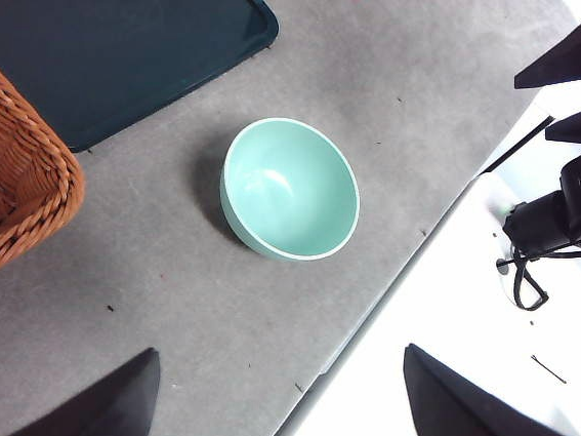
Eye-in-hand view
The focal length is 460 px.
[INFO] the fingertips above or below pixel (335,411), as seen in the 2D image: above
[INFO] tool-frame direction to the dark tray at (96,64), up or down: up
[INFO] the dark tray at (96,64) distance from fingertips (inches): 13.6
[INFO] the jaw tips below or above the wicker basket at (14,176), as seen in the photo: below
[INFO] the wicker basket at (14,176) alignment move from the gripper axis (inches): left 6.9 and up 0.3
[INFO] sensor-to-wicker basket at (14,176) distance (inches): 11.9
